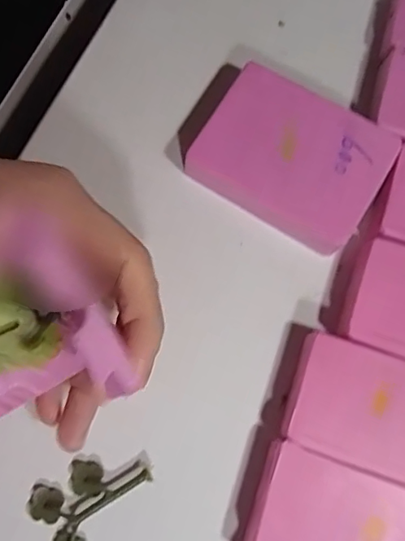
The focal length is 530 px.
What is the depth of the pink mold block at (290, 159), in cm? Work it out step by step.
Edges: (199, 102), (372, 203)
Real span ≈ 9.1 cm
Span in pixels = √((372 - 199)² + (203 - 102)²) = 200 px
Depth = focal length · real span / span in pixels = 530 · 9.1 / 200 = 24.1 cm
